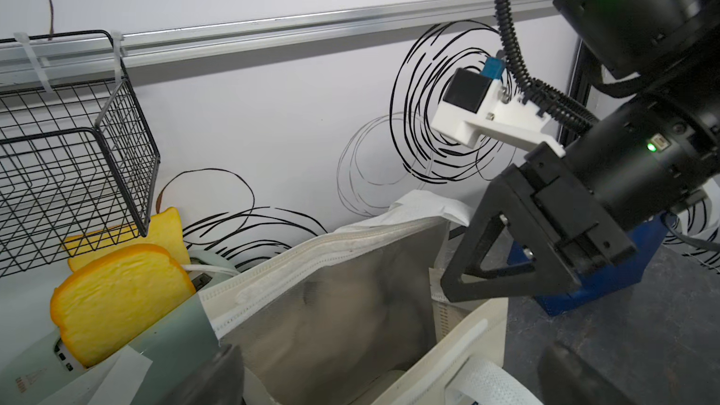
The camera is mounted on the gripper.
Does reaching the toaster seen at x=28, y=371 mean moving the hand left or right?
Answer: left
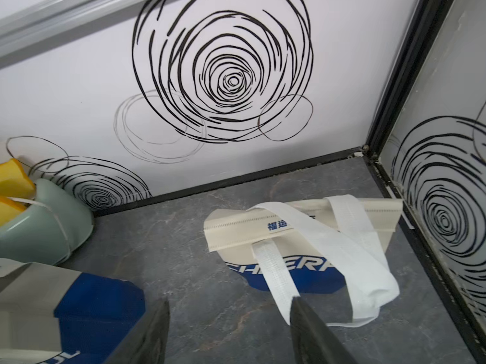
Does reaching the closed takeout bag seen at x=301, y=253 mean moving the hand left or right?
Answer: right
